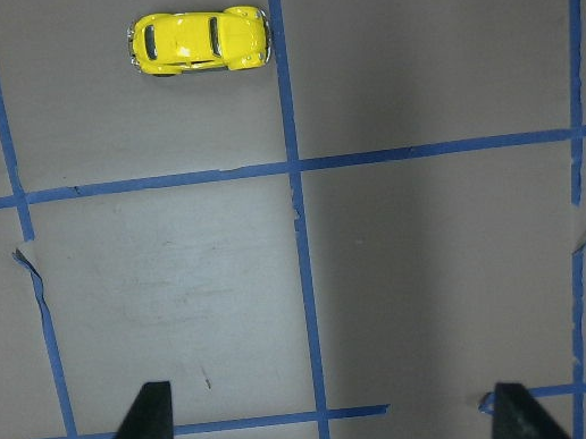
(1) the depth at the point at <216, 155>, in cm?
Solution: 45.4cm
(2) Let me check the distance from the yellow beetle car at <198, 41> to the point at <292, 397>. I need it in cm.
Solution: 33.4cm
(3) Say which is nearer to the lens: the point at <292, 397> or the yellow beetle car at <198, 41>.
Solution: the yellow beetle car at <198, 41>
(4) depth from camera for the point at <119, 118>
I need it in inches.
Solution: 17.6in
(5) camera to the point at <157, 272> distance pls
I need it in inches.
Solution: 18.8in
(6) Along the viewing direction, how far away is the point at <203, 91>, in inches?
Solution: 17.4in
